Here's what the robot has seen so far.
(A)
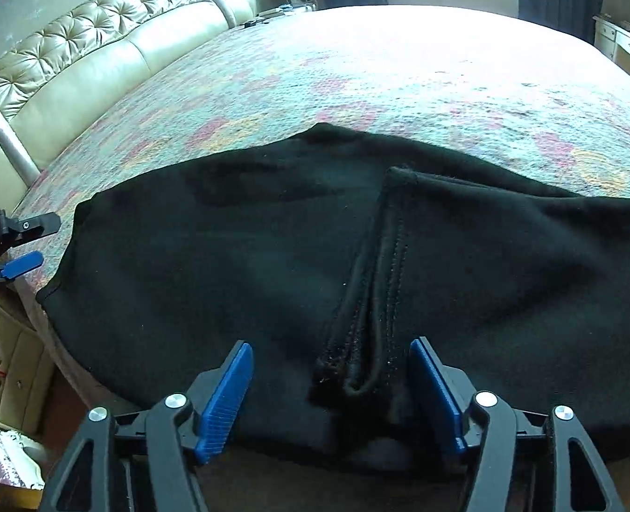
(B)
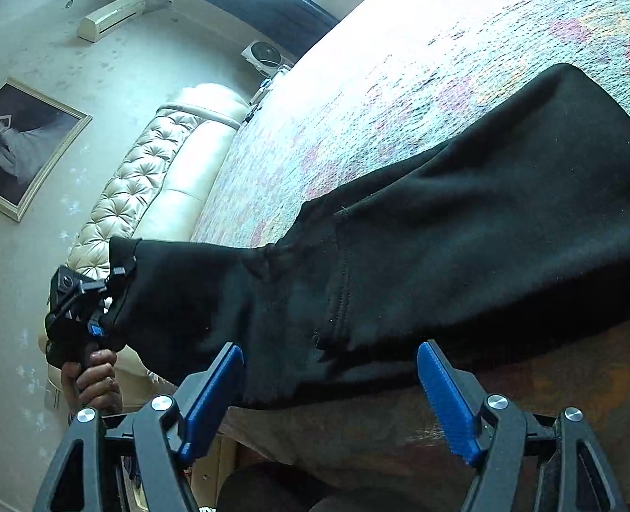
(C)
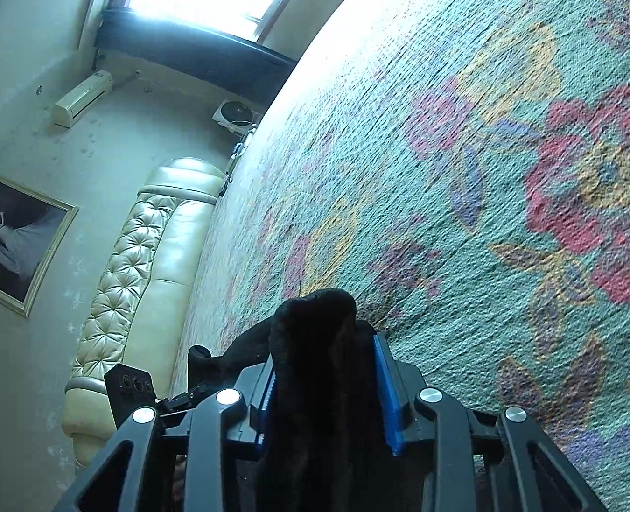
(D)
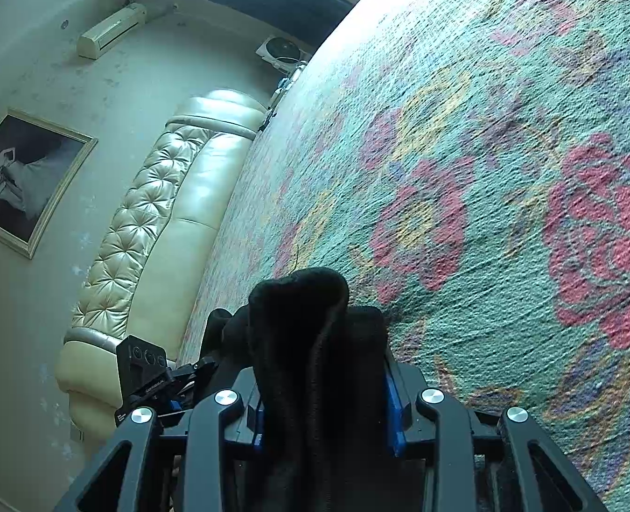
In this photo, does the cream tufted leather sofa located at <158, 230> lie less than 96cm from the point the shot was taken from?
no
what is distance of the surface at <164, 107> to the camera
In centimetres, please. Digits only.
166.5
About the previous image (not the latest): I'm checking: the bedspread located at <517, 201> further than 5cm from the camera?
yes
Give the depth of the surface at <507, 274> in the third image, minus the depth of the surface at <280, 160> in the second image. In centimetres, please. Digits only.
-56.7
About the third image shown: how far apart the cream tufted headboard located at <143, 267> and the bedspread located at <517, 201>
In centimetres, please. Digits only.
172.0
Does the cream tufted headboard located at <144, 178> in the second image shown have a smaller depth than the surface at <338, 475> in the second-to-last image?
no
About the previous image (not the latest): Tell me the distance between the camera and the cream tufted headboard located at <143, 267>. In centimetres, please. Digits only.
143.9
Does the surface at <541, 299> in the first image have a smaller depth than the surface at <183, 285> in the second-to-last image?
yes
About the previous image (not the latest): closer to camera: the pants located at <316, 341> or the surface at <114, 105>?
pants located at <316, 341>
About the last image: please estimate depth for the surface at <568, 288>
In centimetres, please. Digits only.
5.6
